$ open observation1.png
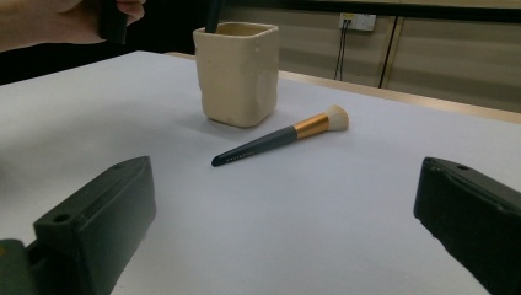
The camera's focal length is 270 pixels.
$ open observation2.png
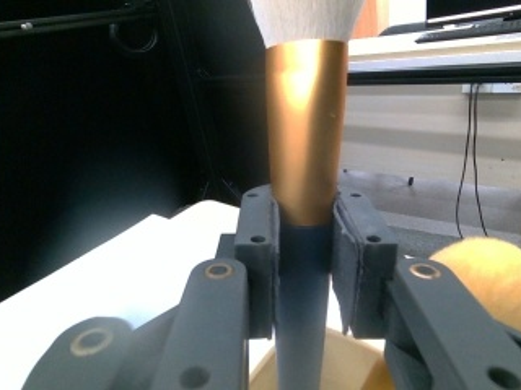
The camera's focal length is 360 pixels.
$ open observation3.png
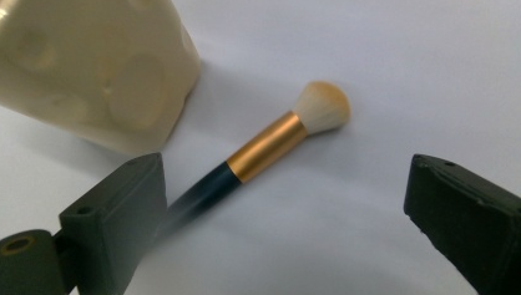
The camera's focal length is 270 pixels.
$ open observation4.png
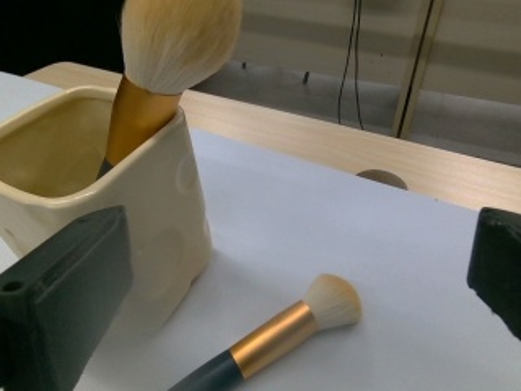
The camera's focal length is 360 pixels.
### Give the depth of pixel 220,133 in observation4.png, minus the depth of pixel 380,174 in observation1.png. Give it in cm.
13.6

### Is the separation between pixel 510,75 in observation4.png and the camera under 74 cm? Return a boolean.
false

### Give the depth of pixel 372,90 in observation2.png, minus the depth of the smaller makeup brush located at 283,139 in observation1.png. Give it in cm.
104.6

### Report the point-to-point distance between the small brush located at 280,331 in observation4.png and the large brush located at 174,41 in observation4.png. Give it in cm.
14.2

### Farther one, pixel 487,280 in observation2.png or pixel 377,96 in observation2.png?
pixel 377,96 in observation2.png

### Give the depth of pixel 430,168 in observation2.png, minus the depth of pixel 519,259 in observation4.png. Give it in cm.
126.6

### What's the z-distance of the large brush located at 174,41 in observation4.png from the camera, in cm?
12.6

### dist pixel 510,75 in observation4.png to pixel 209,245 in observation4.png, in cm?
133.1

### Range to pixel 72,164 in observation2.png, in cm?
126.4

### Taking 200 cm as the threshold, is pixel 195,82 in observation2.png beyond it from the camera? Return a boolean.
false

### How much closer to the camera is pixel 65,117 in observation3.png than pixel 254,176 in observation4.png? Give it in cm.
19.3

